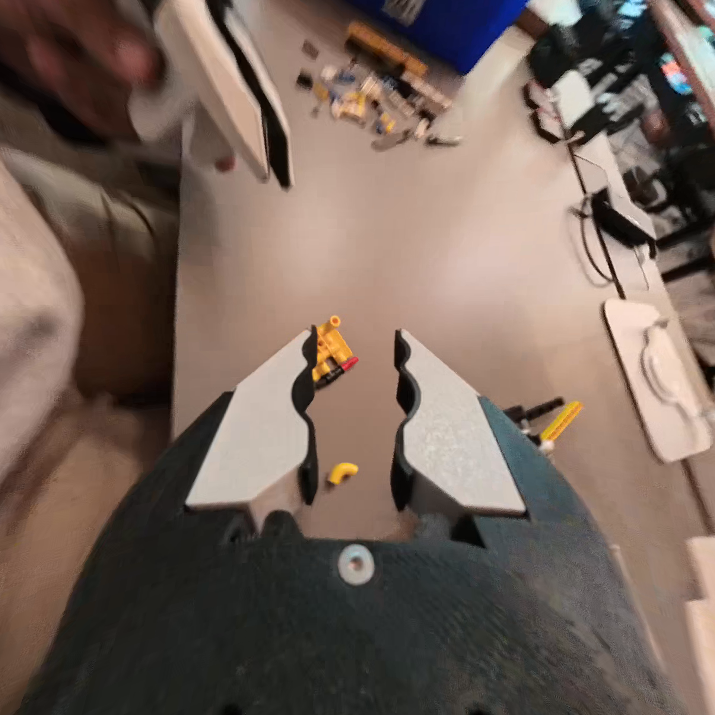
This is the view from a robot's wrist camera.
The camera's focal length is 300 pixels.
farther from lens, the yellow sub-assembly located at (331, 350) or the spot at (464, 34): the spot at (464, 34)
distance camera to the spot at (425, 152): 13.8 inches
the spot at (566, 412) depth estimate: 11.4 inches
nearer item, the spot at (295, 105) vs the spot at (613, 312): the spot at (295, 105)
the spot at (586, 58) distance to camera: 20.5 inches
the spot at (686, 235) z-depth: 59.6 inches
